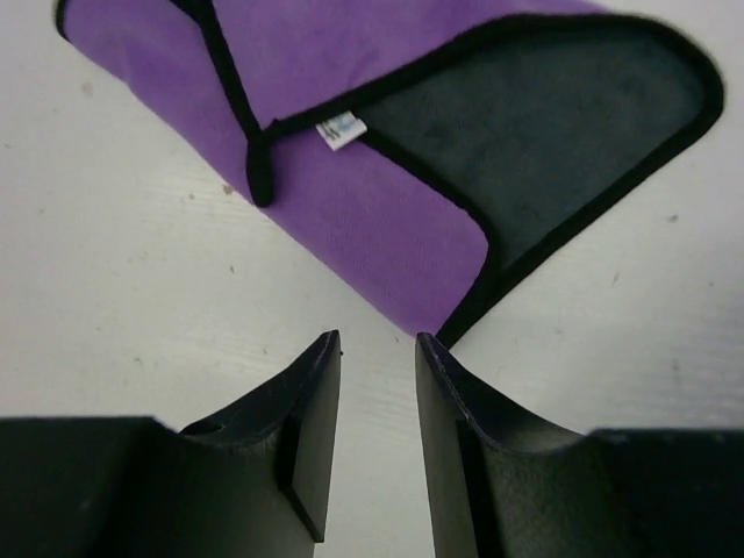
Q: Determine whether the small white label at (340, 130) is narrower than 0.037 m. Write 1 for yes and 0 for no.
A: 1
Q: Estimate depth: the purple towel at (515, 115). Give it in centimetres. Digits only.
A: 24.4
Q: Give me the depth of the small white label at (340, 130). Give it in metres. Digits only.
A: 0.250
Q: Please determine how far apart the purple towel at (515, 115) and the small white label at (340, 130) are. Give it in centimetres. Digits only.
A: 9.5
